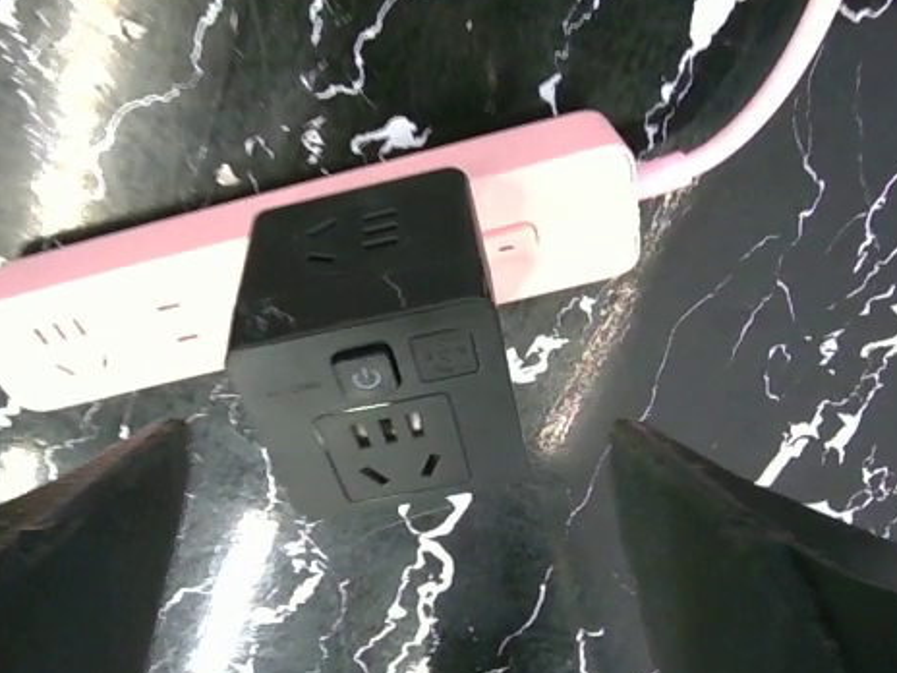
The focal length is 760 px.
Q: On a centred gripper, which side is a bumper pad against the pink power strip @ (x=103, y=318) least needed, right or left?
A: right
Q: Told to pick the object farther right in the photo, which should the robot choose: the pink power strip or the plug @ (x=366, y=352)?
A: the plug
